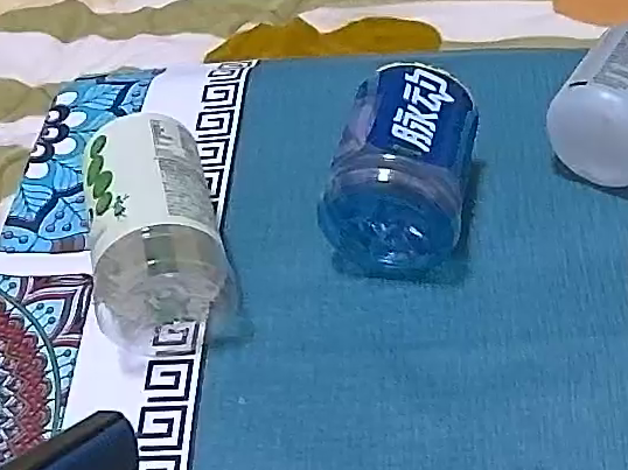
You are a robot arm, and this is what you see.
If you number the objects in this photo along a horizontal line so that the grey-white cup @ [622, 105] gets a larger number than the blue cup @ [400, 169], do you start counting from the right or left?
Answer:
left
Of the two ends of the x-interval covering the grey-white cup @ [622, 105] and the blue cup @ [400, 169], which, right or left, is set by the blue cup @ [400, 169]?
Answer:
left
